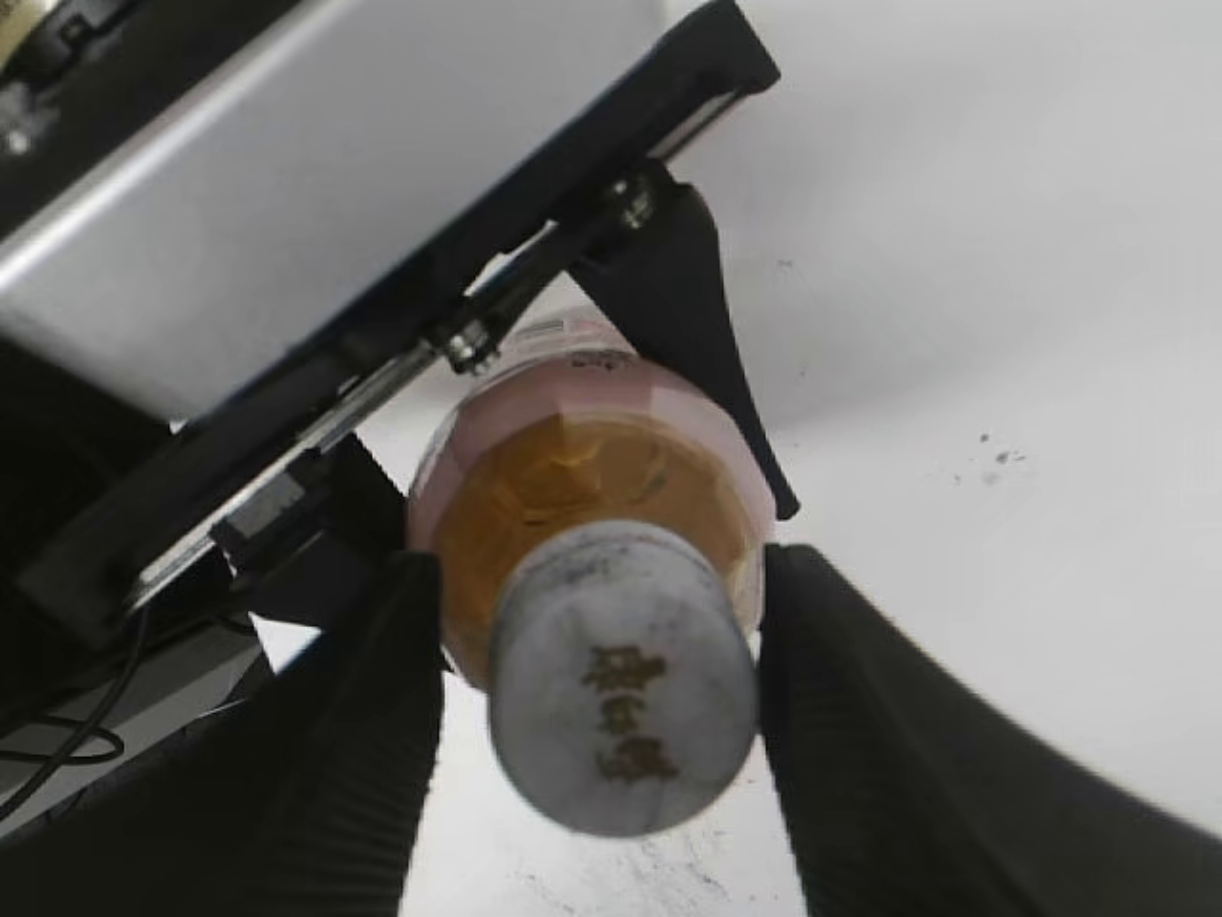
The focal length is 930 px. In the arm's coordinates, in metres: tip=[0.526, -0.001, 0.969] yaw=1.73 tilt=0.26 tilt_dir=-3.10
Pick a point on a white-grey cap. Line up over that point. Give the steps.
White-grey cap: at (617, 698)
Where the gripper would land: (607, 619)
Offset right in the image ≈ 0.000 m
Offset up in the image ≈ 0.001 m
Image right, in the arm's axes = (cos(yaw), sin(yaw)) = (cos(1.73), sin(1.73)) = (-0.159, 0.987)
Image up, in the arm's axes = (-sin(yaw), cos(yaw)) = (-0.987, -0.159)
Move = offset right × image right + offset up × image up = 0.000 × (-0.159, 0.987) + 0.001 × (-0.987, -0.159) = (-0.001, 0.000) m
Goal = tip + move = (0.526, -0.001) + (-0.001, 0.000) = (0.525, -0.001) m
Length of the move = √((-0.001)² + 0.000²) = 0.001 m
Already lined up (within 0.02 m)? 0.001 < 0.02, so yes
